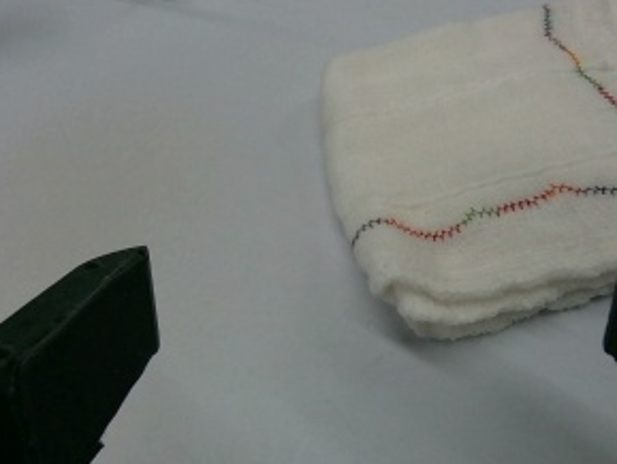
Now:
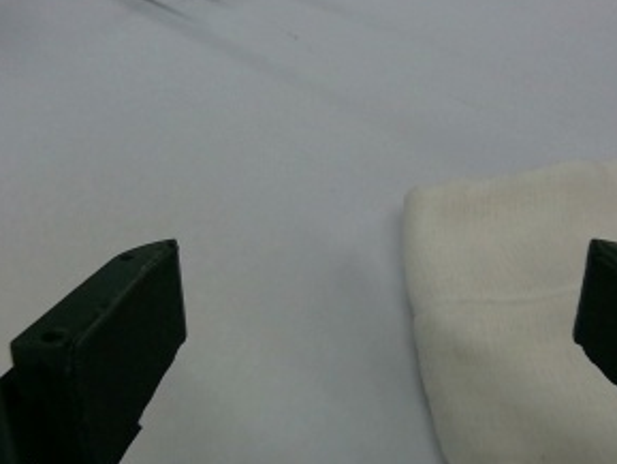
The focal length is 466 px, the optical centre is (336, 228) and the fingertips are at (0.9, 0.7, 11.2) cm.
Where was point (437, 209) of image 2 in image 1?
[342, 69]
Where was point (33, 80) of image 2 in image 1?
[60, 58]
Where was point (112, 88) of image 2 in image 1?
[119, 54]
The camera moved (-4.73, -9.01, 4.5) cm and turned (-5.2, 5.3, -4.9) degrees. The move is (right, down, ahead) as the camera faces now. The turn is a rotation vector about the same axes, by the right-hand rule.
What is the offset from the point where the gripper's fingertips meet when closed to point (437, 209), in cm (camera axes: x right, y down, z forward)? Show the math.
Same point in image 1: (342, 69)
Lens distortion: small
Corrected for the turn = (342, 69) rotated by (5.2, -5.3, 4.9) degrees = (314, 19)
Disparity in y = 19 − 209 = -190 px
Pixels from centre = 19 − 228 = -209 px
Depth = (focal length × move down − pixels from centre × move ahead) / disparity = (466 × (-9.01) − (-209) × 4.5) / (-190) = (-4198.66 − (-940.5)) / (-190) = -3258.16 / (-190) = 17.1 cm
Right of the camera = (x − centre x) × depth / focal length = (437 − 336) × 17.1 / 466 = 3.7 cm
Down from the camera = (y − centre y) × depth / focal length = (209 − 228) × 17.1 / 466 = -0.7 cm
Offset = (right, down, depth) − fingertips = (3.7, -0.7, 17.1) − (0.9, 0.7, 11.2) = (2.8, -1.4, 5.9) cm
Would closing now pinch that exact spot? no
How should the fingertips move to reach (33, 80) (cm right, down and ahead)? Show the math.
Same point in image 1: (60, 58)
Lens distortion: small
Corrected for the turn = (60, 58) rotated by (5.2, -5.3, 4.9) degrees = (4, -32)
Disparity in y = -32 − 80 = -112 px
Pixels from centre = -32 − 228 = -260 px
Depth = (focal length × move down − pixels from centre × move ahead) / disparity = (466 × (-9.01) − (-260) × 4.5) / (-112) = (-4198.66 − (-1170)) / (-112) = -3028.66 / (-112) = 27.0 cm
Right of the camera ≈ -17.7 cm
Down from the camera ≈ -8.7 cm
Offset = (right, down, depth) − fingertips = (-17.7, -8.7, 27.0) − (0.9, 0.7, 11.2) = (-18.6, -9.4, 15.8) cm
Would closing now pinch that exact spot? no
